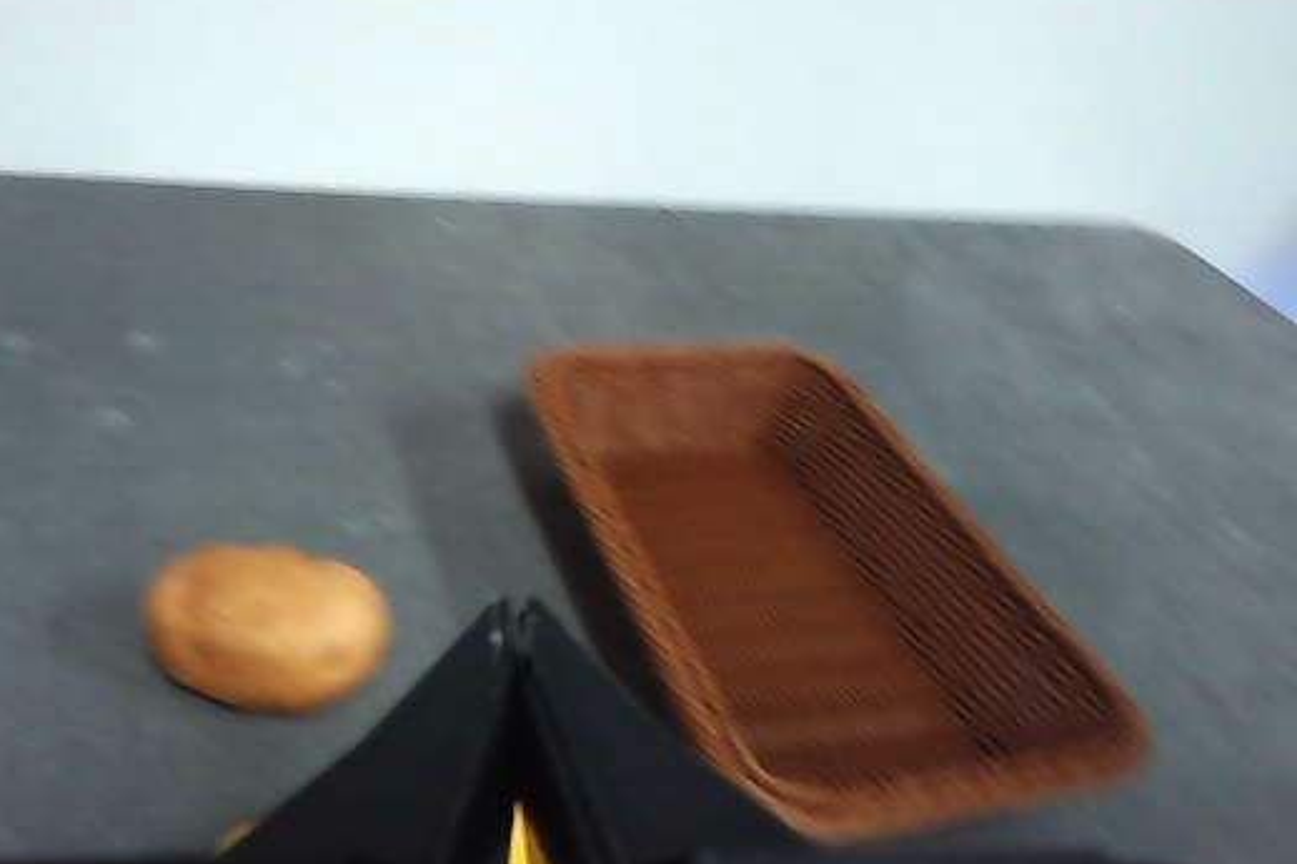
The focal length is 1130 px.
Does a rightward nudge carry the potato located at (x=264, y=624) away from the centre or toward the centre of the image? Toward the centre
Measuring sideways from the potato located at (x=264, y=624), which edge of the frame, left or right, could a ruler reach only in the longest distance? Right
